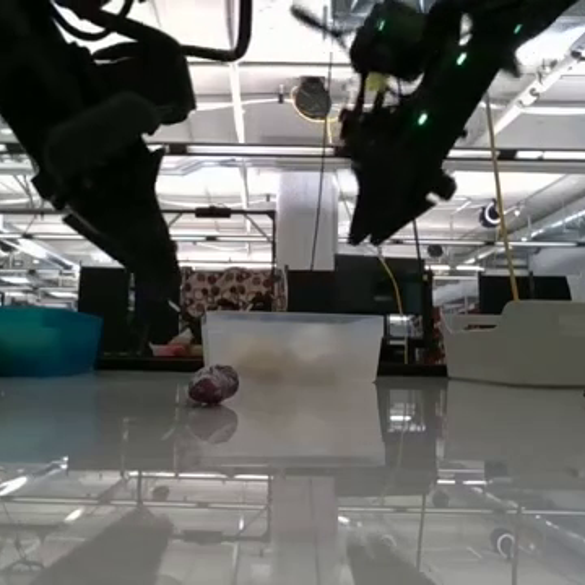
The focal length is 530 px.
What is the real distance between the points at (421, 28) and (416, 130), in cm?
9.3
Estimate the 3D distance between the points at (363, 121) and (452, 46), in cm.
9.8
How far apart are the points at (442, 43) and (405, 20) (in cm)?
4.1
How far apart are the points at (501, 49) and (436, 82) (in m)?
0.057
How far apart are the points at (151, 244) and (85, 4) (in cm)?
13.9
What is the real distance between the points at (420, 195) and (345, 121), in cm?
11.7
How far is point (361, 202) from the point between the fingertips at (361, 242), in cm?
5.8
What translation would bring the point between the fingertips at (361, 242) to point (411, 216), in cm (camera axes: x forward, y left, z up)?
-0.3, -5.3, 2.7
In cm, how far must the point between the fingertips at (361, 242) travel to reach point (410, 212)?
6.1
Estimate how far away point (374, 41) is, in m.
0.504
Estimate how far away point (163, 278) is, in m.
0.308
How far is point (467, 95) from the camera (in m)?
0.478
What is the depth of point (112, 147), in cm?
24.3
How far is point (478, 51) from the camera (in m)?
0.463
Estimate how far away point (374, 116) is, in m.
0.512
